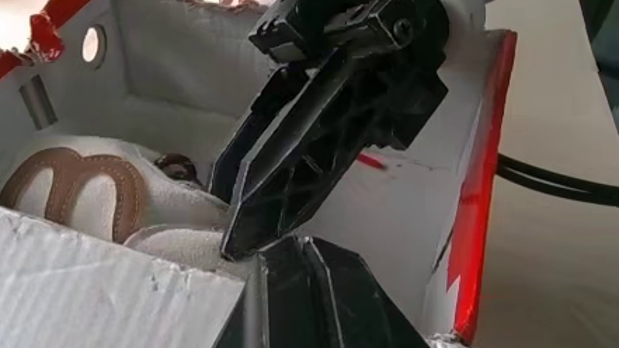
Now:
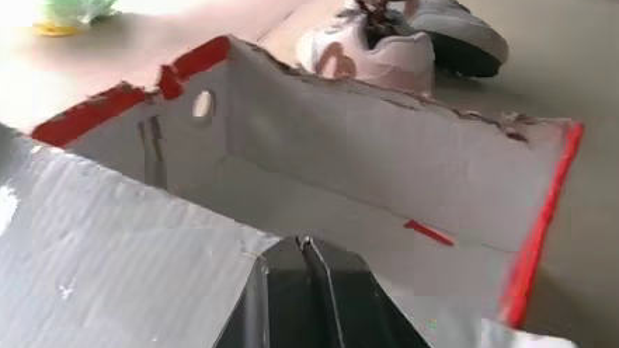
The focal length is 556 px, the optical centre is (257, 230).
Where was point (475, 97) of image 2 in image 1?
hidden
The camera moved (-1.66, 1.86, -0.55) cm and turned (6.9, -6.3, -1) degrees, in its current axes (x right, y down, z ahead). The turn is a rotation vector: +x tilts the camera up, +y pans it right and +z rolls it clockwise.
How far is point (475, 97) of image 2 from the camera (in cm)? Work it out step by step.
Match in image 1: hidden, so can't triangulate
Estimated depth ≈ 42.7 cm
